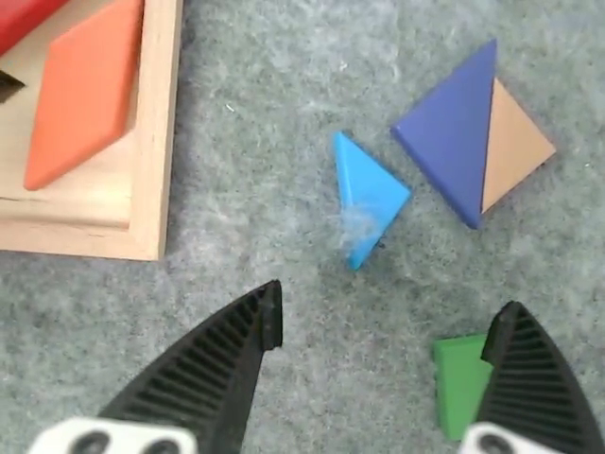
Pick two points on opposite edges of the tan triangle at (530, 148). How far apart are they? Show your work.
Real span ≈ 2.4 cm
Endpoints: (488, 145), (555, 151)
Span in pixels = √((555 − 488)² + (151 − 145)²) = 67 px
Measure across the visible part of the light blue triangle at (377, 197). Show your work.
Real span ≈ 2.4 cm
Endpoints: (340, 201), (410, 194)
Span in pixels = √((410 − 340)² + (201 − 194)²) = 70 px
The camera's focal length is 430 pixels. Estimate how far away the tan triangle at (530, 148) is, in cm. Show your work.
Distance = focal length × real span / span in pixels = 430 × 2.4 / 67 = 15.4 cm
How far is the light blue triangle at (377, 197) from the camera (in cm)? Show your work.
Distance = focal length × real span / span in pixels = 430 × 2.4 / 70 = 14.7 cm
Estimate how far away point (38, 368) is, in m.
0.150
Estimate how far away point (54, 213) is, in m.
0.145
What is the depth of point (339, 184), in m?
0.147
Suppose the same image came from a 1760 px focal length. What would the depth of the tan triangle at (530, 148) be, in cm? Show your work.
Distance = focal length × real span / span in pixels = 1760 × 2.4 / 67 = 63.0 cm
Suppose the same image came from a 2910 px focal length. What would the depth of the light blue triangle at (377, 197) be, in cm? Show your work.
Distance = focal length × real span / span in pixels = 2910 × 2.4 / 70 = 99.8 cm
